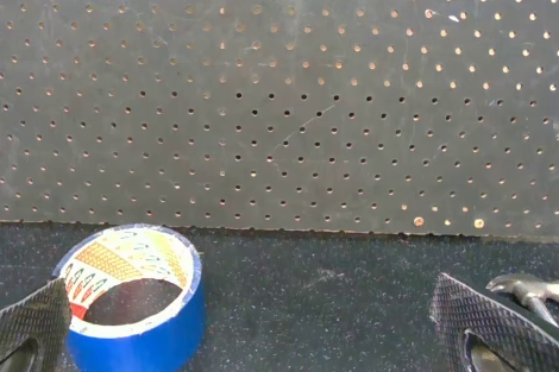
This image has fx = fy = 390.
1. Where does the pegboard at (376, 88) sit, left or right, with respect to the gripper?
My answer: right.
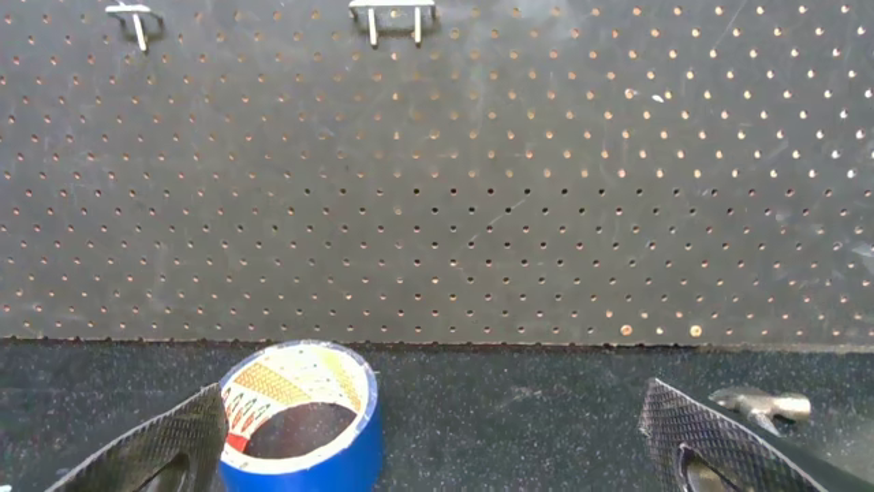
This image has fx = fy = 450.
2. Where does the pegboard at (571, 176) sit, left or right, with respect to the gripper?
My answer: right.
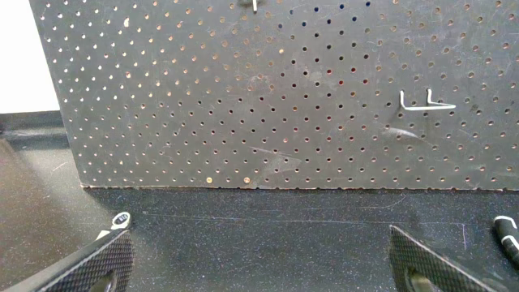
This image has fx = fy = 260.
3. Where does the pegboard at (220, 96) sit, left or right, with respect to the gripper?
My answer: left.
